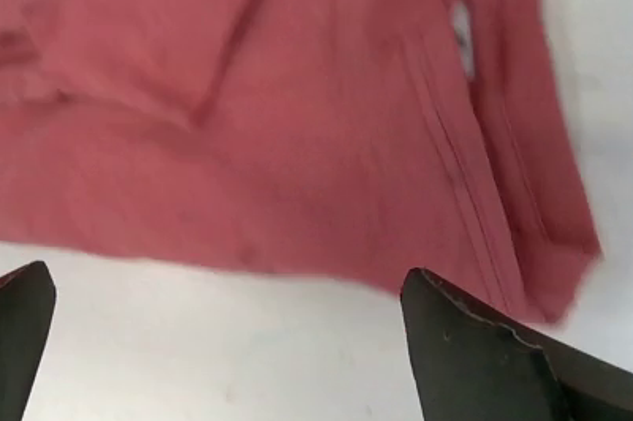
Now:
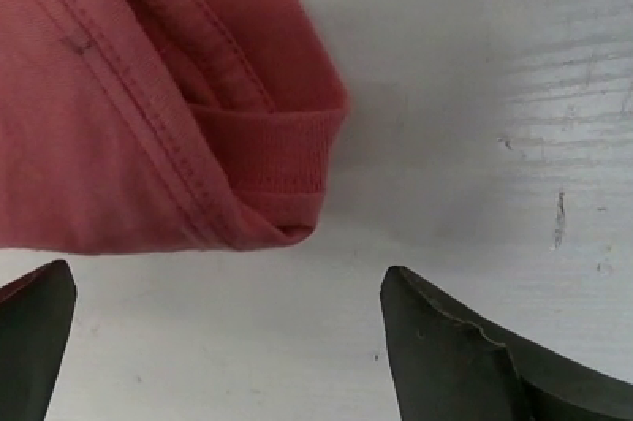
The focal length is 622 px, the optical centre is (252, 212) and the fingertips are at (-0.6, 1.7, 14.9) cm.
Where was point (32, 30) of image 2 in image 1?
[421, 163]
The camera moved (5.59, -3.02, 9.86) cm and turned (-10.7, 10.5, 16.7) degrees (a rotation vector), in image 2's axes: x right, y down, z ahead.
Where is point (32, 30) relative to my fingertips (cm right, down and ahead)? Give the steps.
In image 1: (421, 163)
Lens distortion: small
Without the rotation = (421, 163) rotated by (10.7, -10.5, -16.7) degrees = (270, 16)
Shift in x = 270 - 32 = 238 px
Pixels from centre = 270 - 252 = 18 px
Depth = (focal length * move right - pixels from centre * move ahead) / shift = (622 * 5.59 - 18 * 9.86) / 238 = (3476.98 - 177.48) / 238 = 3299.5 / 238 = 13.9 cm
Right of the camera = (x - centre x) * depth / focal length = (32 - 252) * 13.9 / 622 = -4.9 cm
Down from the camera = (y - centre y) * depth / focal length = (30 - 212) * 13.9 / 622 = -4.1 cm
Offset = (right, down, depth) - fingertips = (-4.9, -4.1, 13.9) - (-0.6, 1.7, 14.9) = (-4.3, -5.8, -1.0) cm
Between the fingers? no
